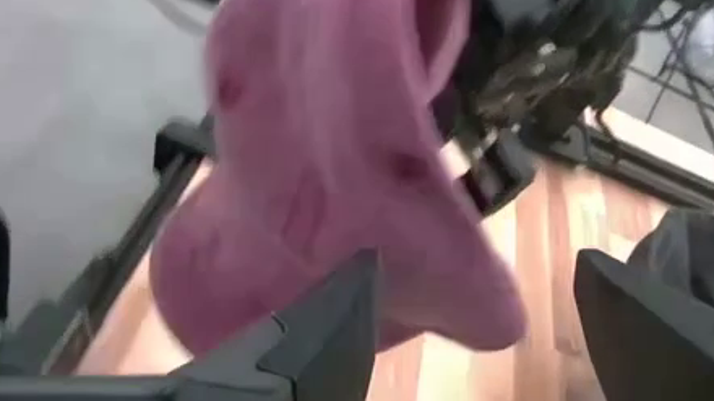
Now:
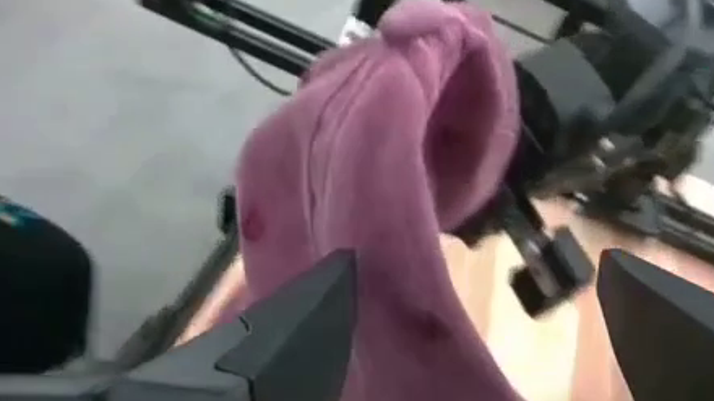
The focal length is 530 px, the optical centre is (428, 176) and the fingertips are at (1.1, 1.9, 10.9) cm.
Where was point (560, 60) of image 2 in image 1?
out of view
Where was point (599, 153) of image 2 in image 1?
[539, 58]
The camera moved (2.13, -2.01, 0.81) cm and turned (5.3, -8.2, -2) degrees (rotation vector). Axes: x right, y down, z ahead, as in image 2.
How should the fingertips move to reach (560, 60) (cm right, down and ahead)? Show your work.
In image 1: out of view, so can't triangulate
Depth ≈ 27.3 cm
Right of the camera = (x - centre x) * depth / focal length = (560 - 428) * 27.3 / 530 = 6.8 cm
Down from the camera = (y - centre y) * depth / focal length = (60 - 176) * 27.3 / 530 = -6.0 cm
Offset = (right, down, depth) - fingertips = (6.8, -6.0, 27.3) - (1.1, 1.9, 10.9) = (5.7, -7.9, 16.4) cm
Is that point where the fingertips would close? no
